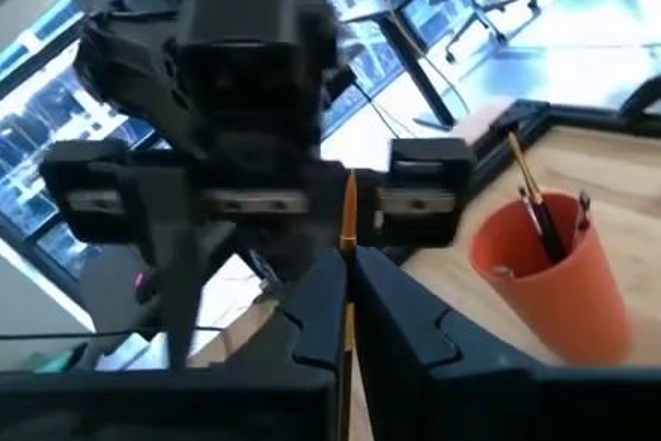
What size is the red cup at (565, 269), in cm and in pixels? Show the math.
True span ≈ 12.9 cm
Endpoints: (504, 205), (631, 339)
Apparent span = √((631 - 504)² + (339 - 205)²) = 185 px
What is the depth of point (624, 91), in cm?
200.5
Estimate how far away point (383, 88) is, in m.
3.354
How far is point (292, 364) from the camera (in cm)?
5.8
